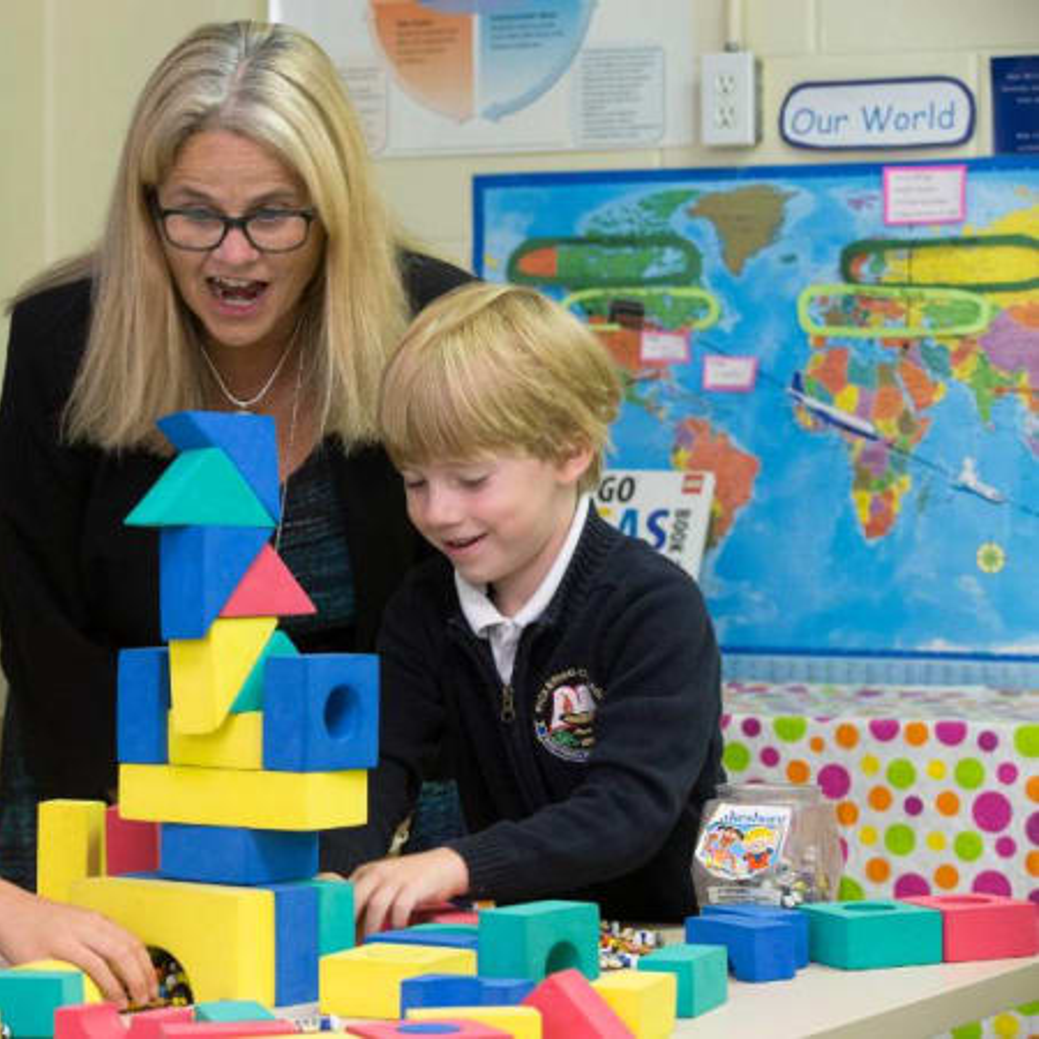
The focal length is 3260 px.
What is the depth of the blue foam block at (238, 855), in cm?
207.5
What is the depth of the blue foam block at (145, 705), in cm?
209.9
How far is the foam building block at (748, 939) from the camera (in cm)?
219.2
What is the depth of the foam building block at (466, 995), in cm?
197.3
